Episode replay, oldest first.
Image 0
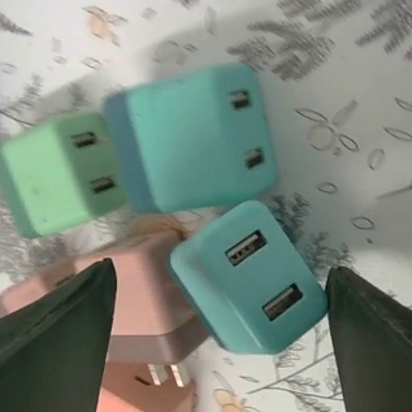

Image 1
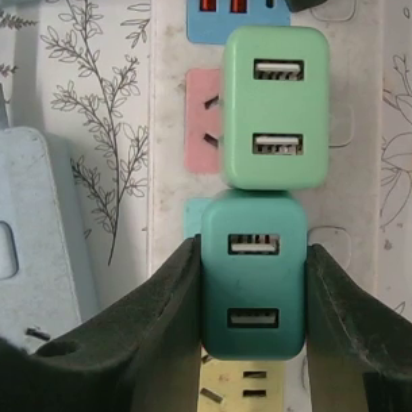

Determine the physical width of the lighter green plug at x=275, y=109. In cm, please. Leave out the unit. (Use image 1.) 2.6
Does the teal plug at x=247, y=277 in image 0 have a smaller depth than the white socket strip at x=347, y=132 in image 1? Yes.
